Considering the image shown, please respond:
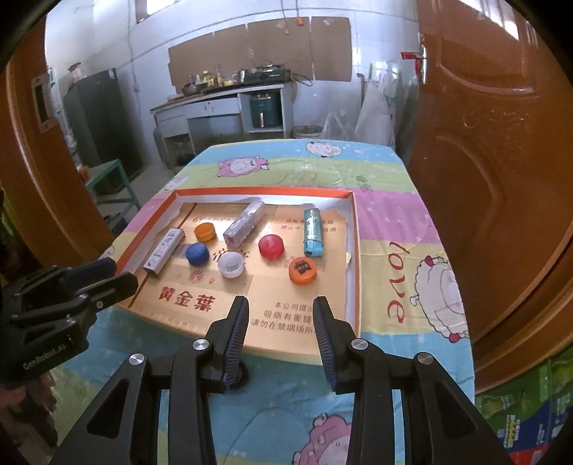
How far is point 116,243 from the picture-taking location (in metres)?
0.311

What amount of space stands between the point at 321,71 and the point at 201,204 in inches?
72.92

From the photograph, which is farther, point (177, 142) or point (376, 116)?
point (177, 142)

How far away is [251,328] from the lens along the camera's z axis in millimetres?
201

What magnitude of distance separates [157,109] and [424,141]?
77.04 inches

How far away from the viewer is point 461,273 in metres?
0.479

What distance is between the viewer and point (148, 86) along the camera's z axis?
167.8 cm

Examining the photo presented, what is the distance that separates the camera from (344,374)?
0.067m

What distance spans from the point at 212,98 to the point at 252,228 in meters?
1.606

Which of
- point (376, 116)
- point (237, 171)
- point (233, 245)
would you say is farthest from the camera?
point (376, 116)

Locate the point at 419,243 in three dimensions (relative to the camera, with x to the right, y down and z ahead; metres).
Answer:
(0.187, -0.002, 0.261)

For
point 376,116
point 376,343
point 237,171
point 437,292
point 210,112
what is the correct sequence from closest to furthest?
point 376,343 → point 437,292 → point 237,171 → point 376,116 → point 210,112

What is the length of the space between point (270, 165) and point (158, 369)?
0.443m

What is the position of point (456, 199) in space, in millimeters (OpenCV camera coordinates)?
(533, -141, 511)

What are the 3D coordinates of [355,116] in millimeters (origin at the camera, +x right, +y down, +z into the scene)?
(639, -1125, 1625)

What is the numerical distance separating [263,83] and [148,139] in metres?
1.798

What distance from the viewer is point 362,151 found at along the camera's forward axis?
0.483 metres

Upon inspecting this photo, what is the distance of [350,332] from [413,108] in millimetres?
1595

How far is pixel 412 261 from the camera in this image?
0.241 meters

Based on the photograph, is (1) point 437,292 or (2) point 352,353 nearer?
(2) point 352,353

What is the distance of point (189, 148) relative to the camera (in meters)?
1.769

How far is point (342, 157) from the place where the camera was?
1.499 ft
